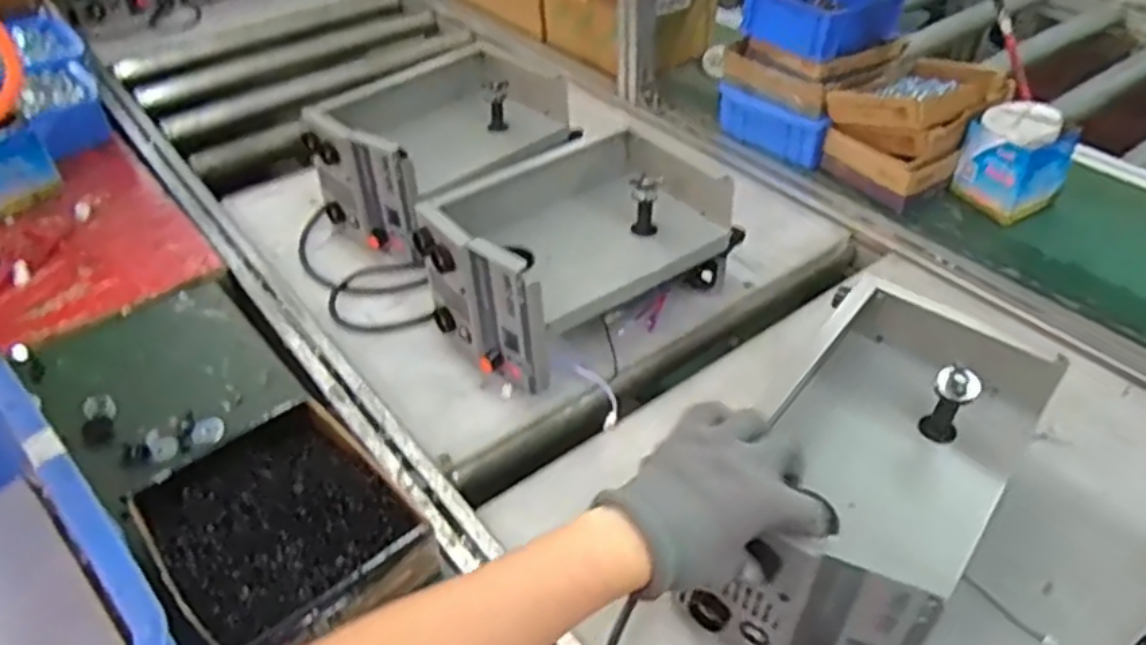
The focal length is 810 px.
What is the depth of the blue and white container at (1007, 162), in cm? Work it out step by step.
Edge pixels: (1040, 102), (1000, 224)
Real span ≈ 15.9 cm
Apparent span = √((1040 − 1000)² + (224 − 102)²) = 128 px
Depth = focal length × real span / apparent span = 810 × 15.9 / 128 = 100.6 cm
